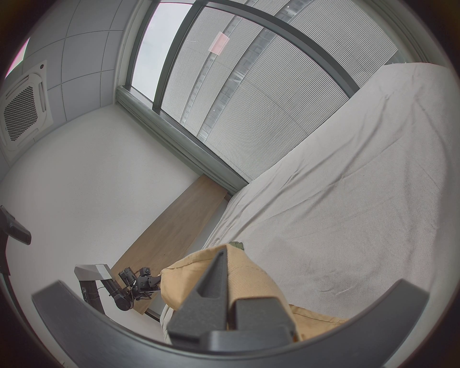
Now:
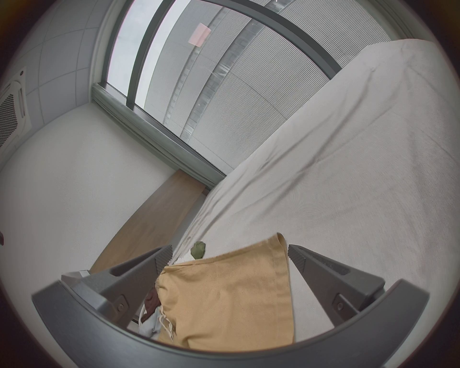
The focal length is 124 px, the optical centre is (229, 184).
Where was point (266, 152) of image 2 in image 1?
[294, 164]
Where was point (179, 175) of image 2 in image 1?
[203, 180]
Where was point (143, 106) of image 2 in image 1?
[167, 111]
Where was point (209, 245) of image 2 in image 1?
[247, 244]
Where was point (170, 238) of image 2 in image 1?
[196, 238]
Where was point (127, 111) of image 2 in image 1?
[154, 115]
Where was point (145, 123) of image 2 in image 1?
[172, 129]
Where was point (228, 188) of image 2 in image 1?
[256, 194]
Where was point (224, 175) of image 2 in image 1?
[246, 182]
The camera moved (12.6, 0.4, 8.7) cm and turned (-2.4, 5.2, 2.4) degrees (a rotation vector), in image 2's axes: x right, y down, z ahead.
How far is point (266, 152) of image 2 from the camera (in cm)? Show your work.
Same point in image 1: (294, 164)
Lens distortion: too large to triangulate
Depth by eye: about 64.9 cm
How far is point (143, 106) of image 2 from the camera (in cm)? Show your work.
Same point in image 1: (167, 111)
Lens distortion: too large to triangulate
Depth by eye: about 120.1 cm
